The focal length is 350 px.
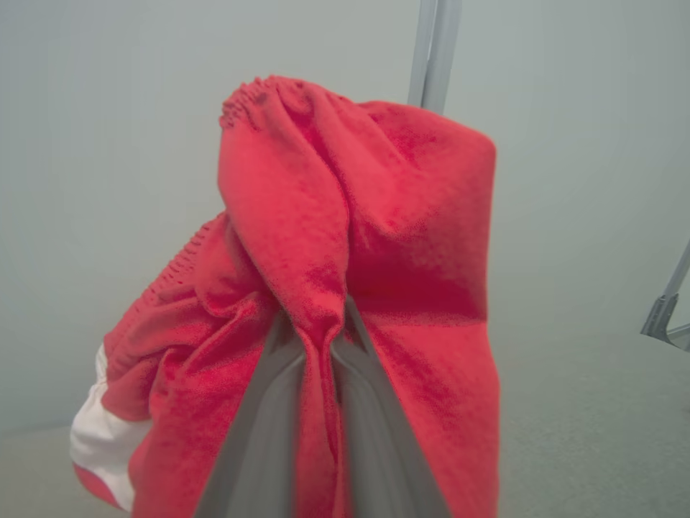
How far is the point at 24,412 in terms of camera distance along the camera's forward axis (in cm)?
52.8

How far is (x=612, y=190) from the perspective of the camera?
2.811 feet

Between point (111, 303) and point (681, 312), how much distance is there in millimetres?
1529

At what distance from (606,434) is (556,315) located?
670 millimetres

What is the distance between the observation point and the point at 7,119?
38.4 cm

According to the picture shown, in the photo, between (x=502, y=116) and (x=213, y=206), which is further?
(x=502, y=116)

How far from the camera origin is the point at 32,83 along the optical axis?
38.1cm

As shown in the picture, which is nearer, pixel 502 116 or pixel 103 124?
pixel 103 124

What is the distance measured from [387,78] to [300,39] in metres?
0.152

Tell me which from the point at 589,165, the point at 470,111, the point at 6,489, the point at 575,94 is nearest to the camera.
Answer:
the point at 6,489

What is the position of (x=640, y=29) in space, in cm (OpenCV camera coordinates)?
(60.3, -46.8, 70.8)

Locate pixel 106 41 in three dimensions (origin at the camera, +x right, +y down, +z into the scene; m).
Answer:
(-0.291, -0.266, 0.396)

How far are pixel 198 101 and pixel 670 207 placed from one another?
1.189 meters

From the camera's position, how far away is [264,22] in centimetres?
46.1

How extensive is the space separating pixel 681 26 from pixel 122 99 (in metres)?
1.108

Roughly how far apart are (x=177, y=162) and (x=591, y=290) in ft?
3.463

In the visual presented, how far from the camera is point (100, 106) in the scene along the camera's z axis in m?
0.421

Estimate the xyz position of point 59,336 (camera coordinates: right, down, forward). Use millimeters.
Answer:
(-440, 120, 510)

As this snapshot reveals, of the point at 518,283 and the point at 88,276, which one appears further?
the point at 518,283

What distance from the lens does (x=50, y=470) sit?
11.21 inches

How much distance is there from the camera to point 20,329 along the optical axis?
1.587ft

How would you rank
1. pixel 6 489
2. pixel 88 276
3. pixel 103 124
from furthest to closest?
pixel 88 276 > pixel 103 124 > pixel 6 489

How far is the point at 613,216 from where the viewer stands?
89.5 cm
